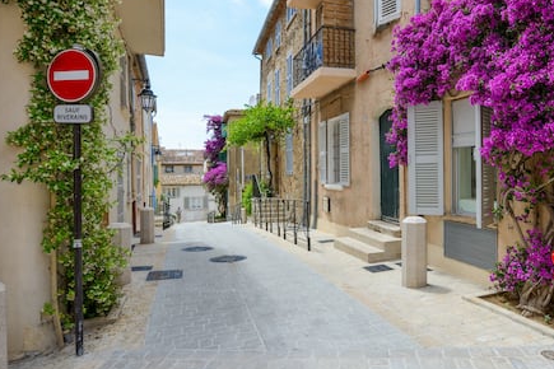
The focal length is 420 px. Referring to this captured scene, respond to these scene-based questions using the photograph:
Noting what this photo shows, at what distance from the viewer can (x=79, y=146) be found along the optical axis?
4.26 m

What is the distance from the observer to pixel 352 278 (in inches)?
268

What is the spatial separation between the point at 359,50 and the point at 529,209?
6.05 meters

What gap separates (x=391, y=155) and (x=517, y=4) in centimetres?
385

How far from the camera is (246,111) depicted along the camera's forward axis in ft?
55.9

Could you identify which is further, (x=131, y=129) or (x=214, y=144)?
(x=214, y=144)

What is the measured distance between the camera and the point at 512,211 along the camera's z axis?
4861 millimetres

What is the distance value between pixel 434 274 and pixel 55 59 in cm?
600

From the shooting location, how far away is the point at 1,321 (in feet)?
12.0

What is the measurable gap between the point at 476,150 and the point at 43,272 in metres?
5.20

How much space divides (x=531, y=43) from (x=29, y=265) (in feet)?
17.8

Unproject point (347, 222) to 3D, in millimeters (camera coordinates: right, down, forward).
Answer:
(1827, 938, 10427)

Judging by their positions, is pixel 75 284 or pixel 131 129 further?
pixel 131 129

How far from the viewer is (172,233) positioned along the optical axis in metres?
15.9

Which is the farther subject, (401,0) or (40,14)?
(401,0)

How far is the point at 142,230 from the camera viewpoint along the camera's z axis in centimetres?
1253

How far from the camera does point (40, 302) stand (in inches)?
177

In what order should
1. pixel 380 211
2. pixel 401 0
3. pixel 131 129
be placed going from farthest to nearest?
pixel 131 129, pixel 380 211, pixel 401 0

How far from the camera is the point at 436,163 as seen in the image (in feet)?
22.4

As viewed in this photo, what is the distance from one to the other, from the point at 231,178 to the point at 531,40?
23.2 m

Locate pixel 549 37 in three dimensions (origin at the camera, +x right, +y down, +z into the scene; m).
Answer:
(2.71, -1.46, 3.79)

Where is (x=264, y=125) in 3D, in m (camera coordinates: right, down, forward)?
(-0.36, -2.23, 15.80)

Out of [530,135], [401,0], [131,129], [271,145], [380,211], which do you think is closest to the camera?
[530,135]
